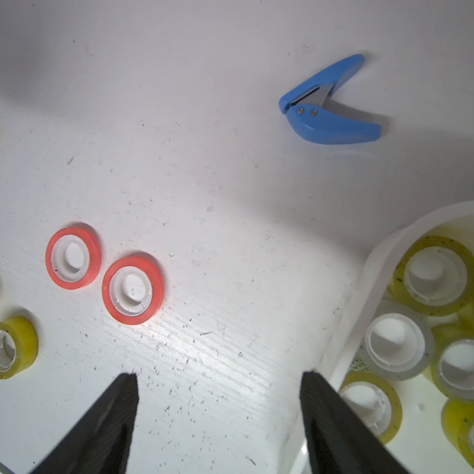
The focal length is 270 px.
left/right + up/down from the tool axis to the blue clip at 319,125
No need to be exact. Spell it out.
Answer:
seven centimetres to the right / seven centimetres up
How much farther forward along the approach axis is the blue clip at 319,125 than the fingertips? No need to be exact. Spell it out.
Answer:
thirteen centimetres
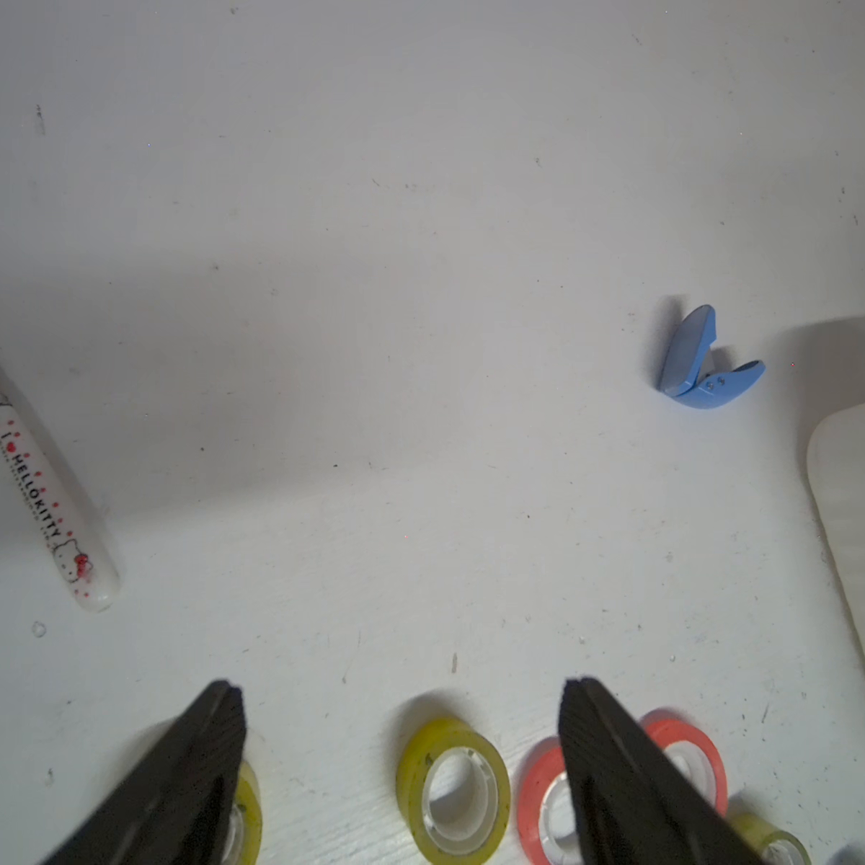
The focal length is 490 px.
left/right + up/down from the tool axis to the yellowish roll at 459,824
No need to be exact. Spell it out.
Answer:
two centimetres to the right / fifteen centimetres down
How much farther forward along the approach axis is the yellowish roll at 459,824 than the fingertips? No need to be exact. Spell it out.
Answer:
five centimetres
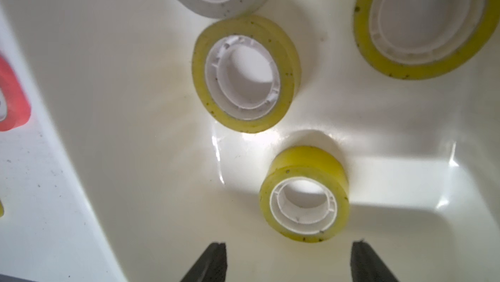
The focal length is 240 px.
How much farther forward along the approach axis is the yellow roll at 305,167 than the fingertips? No need to be exact. Spell it out.
Answer:
three centimetres
